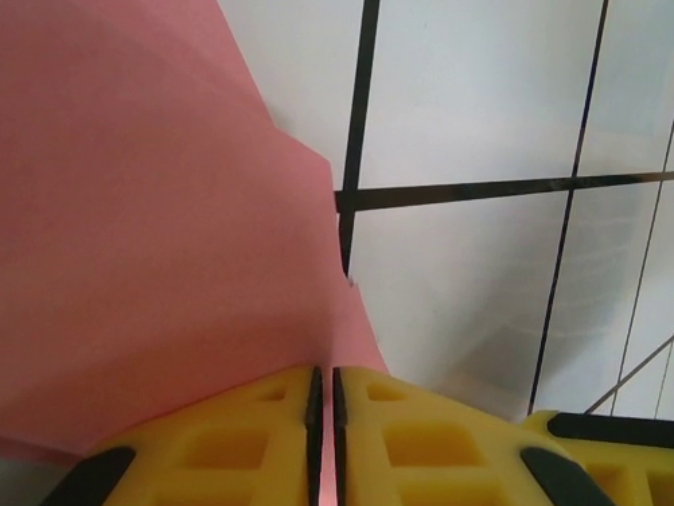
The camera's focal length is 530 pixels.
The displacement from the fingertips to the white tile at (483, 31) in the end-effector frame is 3.3 cm right, 5.3 cm up and 4.8 cm forward.
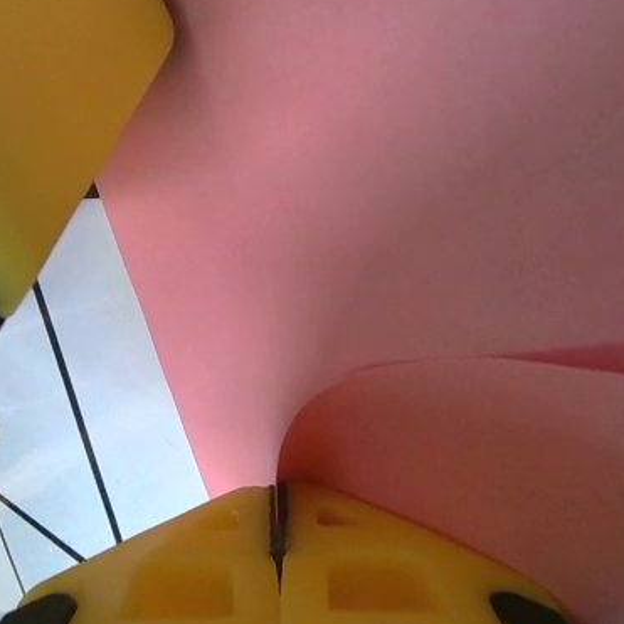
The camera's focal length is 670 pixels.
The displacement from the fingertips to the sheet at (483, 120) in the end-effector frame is 1.6 cm right, 5.9 cm up and 1.3 cm back.
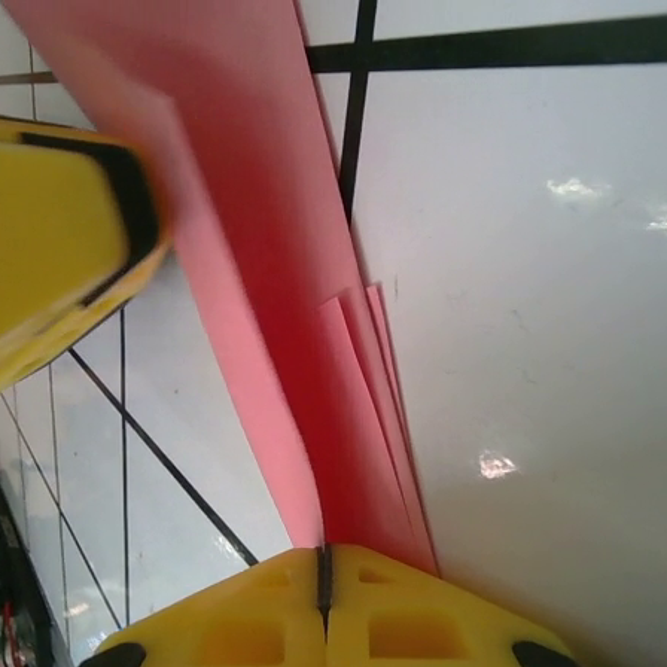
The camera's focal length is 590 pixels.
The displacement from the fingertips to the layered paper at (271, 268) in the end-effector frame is 0.9 cm left, 4.4 cm up and 2.3 cm forward.
